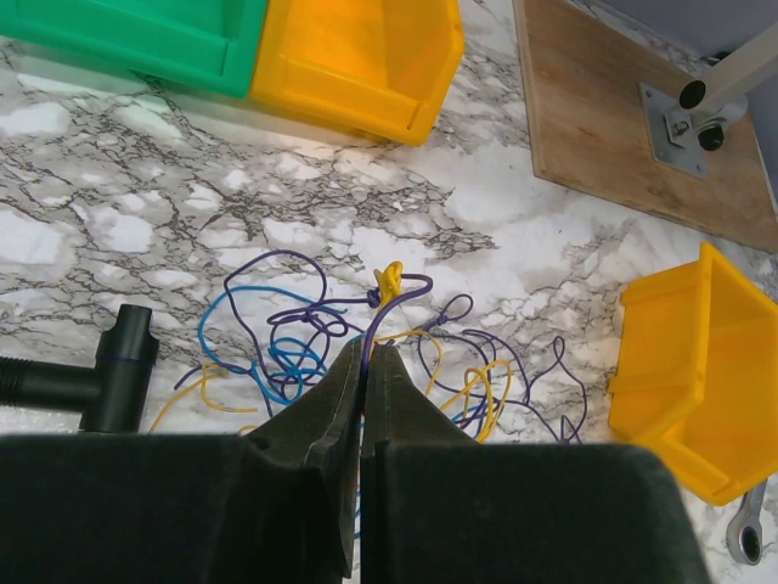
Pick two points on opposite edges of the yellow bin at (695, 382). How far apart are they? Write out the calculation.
Real span: about 18.5 cm
Edge pixels: (693, 263), (693, 492)
Apparent span = 492 - 263 = 229 px
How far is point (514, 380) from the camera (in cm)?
35.2
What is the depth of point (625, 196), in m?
0.467
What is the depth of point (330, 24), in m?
0.347
